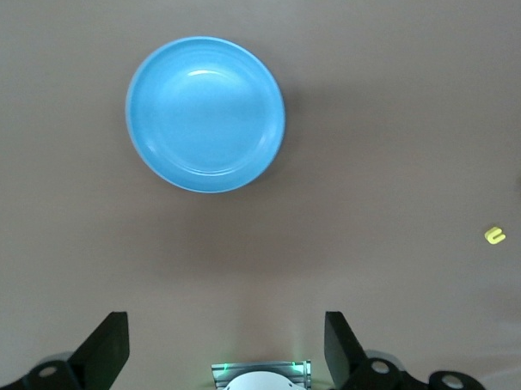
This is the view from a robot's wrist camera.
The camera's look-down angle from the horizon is 65 deg.
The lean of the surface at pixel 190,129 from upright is 88 deg.
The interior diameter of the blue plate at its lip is 18.9 cm.
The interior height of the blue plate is 2.2 cm.
